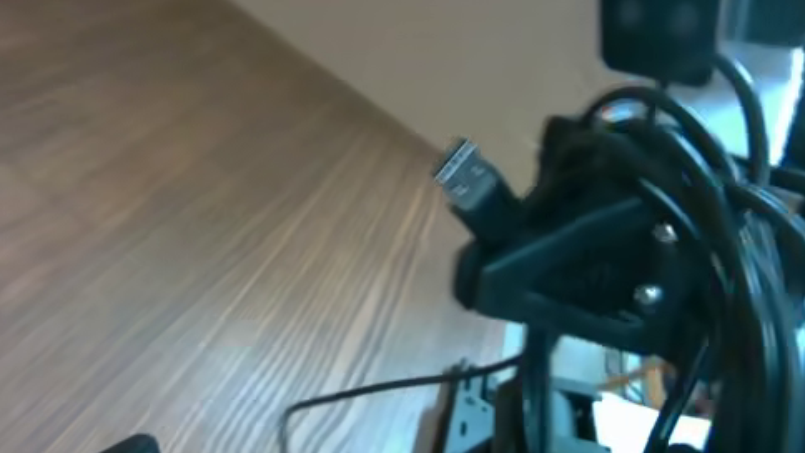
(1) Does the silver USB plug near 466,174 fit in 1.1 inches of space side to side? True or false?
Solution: true
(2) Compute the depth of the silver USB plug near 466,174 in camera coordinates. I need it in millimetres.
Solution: About 149 millimetres from the camera.
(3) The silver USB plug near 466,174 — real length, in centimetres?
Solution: Estimated 3.0 centimetres.
